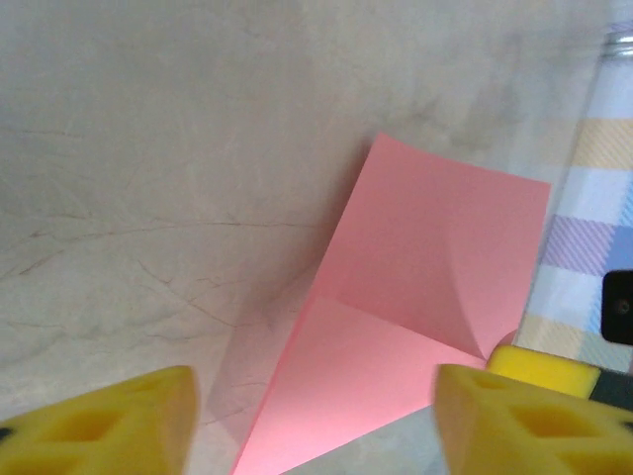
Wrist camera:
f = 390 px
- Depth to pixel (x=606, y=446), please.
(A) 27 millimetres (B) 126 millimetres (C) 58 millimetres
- C
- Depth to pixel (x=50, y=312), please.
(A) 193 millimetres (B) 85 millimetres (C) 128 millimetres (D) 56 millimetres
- C
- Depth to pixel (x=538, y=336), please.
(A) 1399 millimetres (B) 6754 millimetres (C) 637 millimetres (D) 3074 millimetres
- C
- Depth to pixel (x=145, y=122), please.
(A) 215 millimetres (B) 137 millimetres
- B
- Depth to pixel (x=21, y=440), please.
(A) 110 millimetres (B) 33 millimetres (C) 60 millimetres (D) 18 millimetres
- C
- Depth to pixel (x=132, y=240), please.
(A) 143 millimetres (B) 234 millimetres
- A
